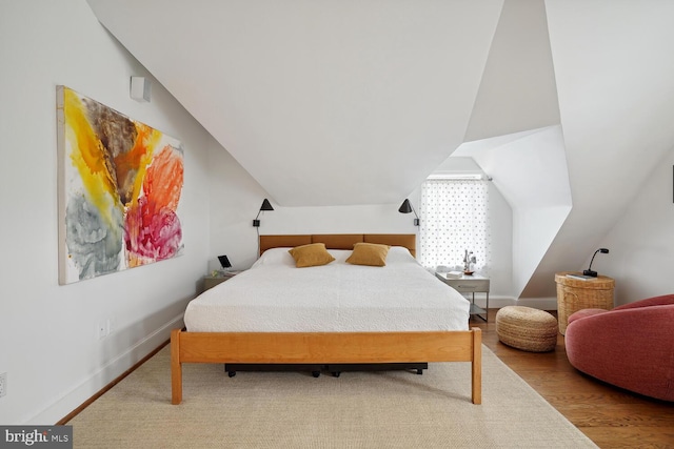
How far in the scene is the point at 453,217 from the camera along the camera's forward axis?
4312 millimetres

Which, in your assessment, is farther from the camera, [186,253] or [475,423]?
[186,253]

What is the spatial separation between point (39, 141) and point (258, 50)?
1.32 meters

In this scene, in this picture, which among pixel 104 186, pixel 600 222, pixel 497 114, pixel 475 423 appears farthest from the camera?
pixel 600 222

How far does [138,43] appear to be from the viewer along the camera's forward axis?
2.24m

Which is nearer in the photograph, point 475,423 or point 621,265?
point 475,423

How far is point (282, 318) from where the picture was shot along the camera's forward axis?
7.18ft

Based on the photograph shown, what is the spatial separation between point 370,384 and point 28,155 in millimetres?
2416

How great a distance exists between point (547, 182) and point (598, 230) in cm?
80

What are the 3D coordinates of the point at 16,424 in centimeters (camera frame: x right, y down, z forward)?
(-158, 99, 166)

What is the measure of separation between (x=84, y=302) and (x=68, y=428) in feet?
2.31

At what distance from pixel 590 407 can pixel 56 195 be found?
3.42 metres

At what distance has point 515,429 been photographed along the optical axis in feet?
6.07

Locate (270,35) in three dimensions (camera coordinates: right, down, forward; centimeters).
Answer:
(-41, -116, 205)

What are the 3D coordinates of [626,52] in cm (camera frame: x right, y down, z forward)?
(184, -110, 213)

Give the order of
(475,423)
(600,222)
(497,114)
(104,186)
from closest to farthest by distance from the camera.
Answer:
(475,423), (104,186), (497,114), (600,222)

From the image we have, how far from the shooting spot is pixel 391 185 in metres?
3.80

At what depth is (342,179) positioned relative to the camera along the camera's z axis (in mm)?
3650

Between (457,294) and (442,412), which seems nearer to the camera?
(442,412)

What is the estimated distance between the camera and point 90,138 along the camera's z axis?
211 centimetres

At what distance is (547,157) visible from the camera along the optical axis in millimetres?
3051

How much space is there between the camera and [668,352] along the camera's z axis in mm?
2018

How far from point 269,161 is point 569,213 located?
9.62ft
